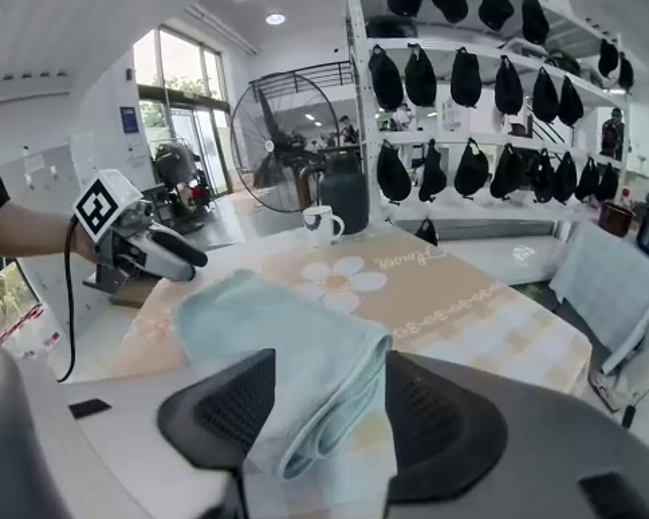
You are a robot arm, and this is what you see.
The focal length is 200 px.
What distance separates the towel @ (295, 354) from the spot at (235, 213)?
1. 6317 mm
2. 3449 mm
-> 2.
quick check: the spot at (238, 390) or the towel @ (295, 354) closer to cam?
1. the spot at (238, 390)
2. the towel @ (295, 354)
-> 1.
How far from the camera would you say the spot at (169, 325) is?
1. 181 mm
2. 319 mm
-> 2.
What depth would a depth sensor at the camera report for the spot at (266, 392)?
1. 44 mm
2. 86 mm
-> 2.
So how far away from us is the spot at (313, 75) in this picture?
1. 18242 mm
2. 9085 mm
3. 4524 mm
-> 3.
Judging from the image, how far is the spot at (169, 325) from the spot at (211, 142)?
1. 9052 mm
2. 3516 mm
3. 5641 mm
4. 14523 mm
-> 3.
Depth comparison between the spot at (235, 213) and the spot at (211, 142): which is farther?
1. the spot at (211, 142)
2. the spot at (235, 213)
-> 1.
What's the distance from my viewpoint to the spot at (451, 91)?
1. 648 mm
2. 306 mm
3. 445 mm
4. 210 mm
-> 1.
